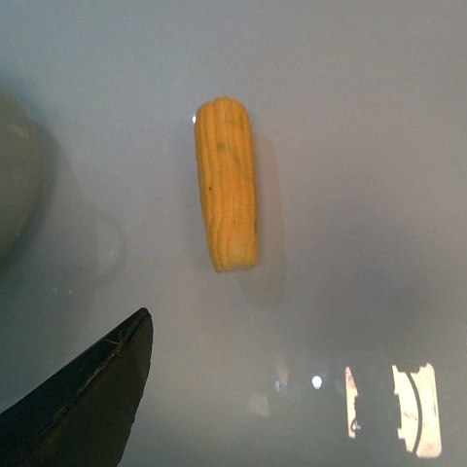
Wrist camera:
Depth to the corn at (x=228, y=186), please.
313 mm
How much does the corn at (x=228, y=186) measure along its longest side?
147 mm
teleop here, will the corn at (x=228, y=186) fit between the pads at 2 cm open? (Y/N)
N
